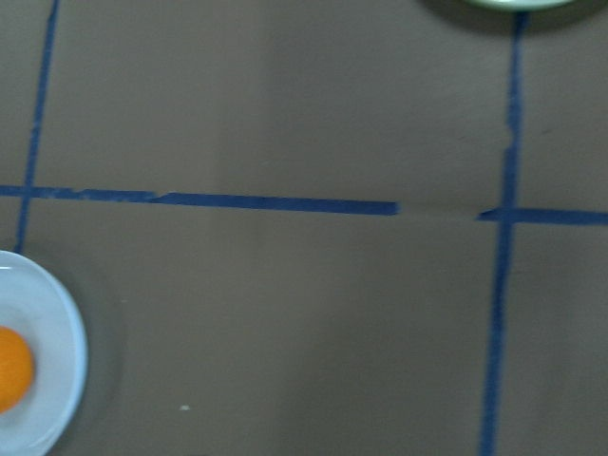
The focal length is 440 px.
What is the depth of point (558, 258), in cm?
29.1
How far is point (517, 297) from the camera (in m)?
0.29
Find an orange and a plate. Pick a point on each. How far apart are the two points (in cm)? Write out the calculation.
Orange: pixel (15, 355), depth ≈ 35.2 cm
Plate: pixel (39, 309), depth ≈ 37.1 cm
Offset in the image plane ≈ 3.5 cm
Depth offset = 37.1 - 35.2 = 1.9 cm
Straight-line distance = sqrt(offset in the image plane^2 + depth offset^2) = sqrt(3.5^2 + 1.9^2) = 4.0 cm
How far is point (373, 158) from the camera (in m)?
0.33
